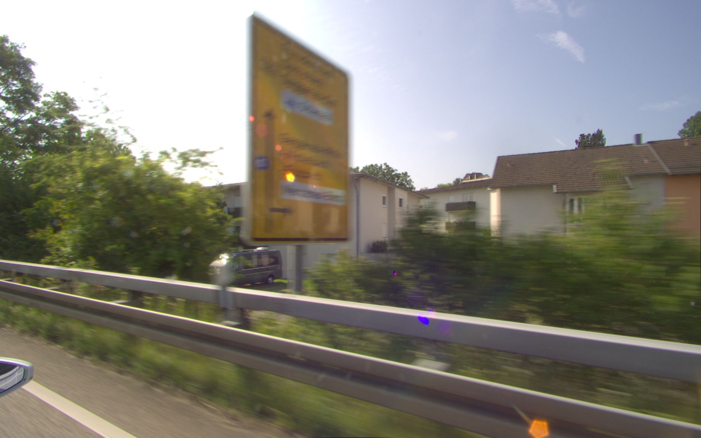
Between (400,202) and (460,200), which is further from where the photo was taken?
(460,200)

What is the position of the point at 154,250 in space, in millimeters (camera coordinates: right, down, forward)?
(-4123, 510, 7514)

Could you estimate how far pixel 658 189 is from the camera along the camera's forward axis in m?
22.3

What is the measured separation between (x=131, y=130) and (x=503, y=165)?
26961 mm

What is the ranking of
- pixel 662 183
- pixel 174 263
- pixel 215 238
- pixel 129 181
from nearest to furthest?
pixel 129 181
pixel 174 263
pixel 215 238
pixel 662 183

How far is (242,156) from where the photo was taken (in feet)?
15.1

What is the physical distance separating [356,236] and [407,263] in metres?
24.0

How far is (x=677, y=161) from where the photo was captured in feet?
74.0

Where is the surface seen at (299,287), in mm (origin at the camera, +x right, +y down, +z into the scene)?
(-3512, 4100, 24596)

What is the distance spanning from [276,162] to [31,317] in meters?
4.66

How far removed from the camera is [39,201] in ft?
39.5

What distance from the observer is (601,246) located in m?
4.05

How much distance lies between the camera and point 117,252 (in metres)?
6.67

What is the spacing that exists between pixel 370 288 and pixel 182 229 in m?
4.46

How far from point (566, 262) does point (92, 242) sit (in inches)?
365

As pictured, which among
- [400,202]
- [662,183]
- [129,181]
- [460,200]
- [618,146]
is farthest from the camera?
[460,200]

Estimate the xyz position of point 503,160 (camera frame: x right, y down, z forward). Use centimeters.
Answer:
(1267, -521, 2981)

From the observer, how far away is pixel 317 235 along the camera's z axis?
5743mm

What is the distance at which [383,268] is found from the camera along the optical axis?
5.28m

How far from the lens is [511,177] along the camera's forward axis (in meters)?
26.6

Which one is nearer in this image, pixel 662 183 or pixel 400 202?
pixel 662 183

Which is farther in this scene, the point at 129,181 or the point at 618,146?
the point at 618,146

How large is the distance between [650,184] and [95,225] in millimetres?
28583
